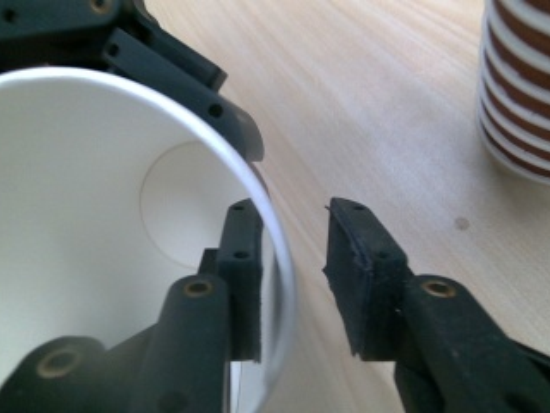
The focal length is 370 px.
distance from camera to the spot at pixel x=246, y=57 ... 11 inches
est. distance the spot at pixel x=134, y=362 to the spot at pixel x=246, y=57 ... 10 inches
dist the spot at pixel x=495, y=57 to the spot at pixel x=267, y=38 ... 7 inches
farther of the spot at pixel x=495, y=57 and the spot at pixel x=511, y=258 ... the spot at pixel x=511, y=258
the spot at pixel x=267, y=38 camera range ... 11 inches
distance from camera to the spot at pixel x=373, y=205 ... 8 inches
